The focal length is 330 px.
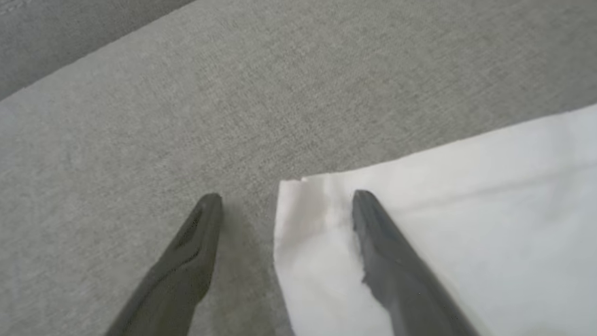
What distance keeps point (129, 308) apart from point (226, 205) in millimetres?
45

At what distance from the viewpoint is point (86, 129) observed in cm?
12.6

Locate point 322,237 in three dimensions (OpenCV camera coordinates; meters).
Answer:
(0.007, 0.020, 0.097)

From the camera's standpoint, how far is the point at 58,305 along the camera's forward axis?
9.8cm

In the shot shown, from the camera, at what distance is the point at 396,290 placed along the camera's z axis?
73 millimetres

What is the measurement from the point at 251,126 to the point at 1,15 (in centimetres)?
22.6

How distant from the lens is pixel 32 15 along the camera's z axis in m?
0.22

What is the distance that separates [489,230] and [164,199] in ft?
0.33

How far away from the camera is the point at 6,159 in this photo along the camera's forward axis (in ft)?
0.41

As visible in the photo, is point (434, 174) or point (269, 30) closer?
point (434, 174)

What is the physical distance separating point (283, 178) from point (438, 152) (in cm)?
4.9

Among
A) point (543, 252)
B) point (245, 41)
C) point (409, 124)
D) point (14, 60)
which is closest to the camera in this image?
point (543, 252)

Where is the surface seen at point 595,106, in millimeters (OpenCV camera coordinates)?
(95, -20, 106)

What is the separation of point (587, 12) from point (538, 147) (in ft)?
0.22

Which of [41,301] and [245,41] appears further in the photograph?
[245,41]

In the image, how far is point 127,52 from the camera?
145 millimetres

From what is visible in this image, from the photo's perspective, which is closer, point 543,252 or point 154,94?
point 543,252

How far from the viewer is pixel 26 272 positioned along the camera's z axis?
0.10m

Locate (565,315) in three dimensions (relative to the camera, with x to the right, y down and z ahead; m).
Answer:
(0.067, 0.037, 0.082)

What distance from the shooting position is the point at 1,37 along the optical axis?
0.22 metres

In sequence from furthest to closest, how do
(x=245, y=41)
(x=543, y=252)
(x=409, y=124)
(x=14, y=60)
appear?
(x=14, y=60), (x=245, y=41), (x=409, y=124), (x=543, y=252)

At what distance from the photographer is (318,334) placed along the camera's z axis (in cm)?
8.5

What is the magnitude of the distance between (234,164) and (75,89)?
87mm
